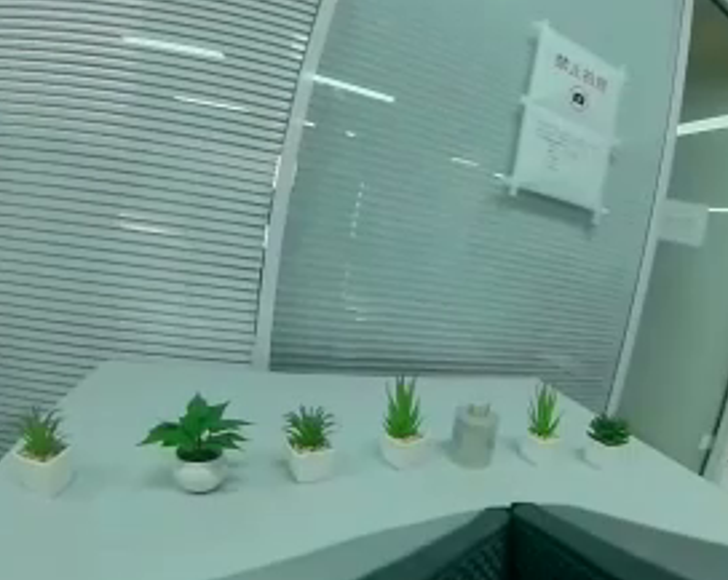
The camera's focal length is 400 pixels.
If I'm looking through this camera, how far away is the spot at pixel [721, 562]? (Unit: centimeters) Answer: ~4.5 cm
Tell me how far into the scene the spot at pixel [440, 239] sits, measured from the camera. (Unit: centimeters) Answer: ~97.8 cm
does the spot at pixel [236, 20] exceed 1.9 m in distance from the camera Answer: no
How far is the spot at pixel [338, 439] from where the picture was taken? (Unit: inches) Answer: ~23.8 in
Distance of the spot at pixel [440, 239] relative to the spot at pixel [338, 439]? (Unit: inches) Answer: ~22.1 in
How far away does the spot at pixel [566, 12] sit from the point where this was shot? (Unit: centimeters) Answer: ~93.2 cm
